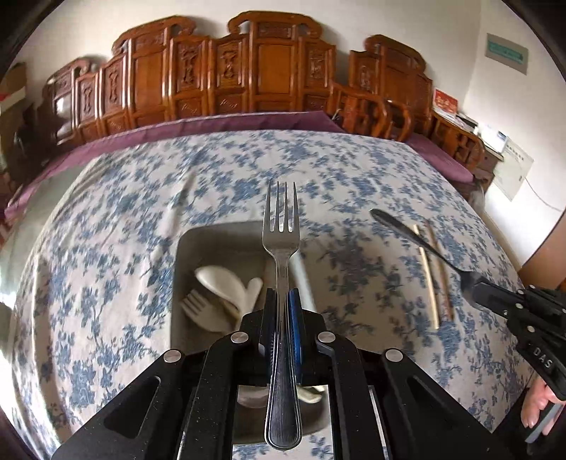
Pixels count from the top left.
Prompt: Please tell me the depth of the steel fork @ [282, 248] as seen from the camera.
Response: approximately 15.0cm

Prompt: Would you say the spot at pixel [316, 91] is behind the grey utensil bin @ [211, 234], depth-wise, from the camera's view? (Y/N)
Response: Y

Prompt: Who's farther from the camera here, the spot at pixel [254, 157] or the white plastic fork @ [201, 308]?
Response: the spot at pixel [254, 157]

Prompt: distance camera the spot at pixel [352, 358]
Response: approximately 6.6cm

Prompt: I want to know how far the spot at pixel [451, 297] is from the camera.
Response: approximately 24.7cm

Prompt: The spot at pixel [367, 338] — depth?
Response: approximately 21.0cm

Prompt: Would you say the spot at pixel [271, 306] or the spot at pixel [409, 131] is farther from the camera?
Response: the spot at pixel [409, 131]

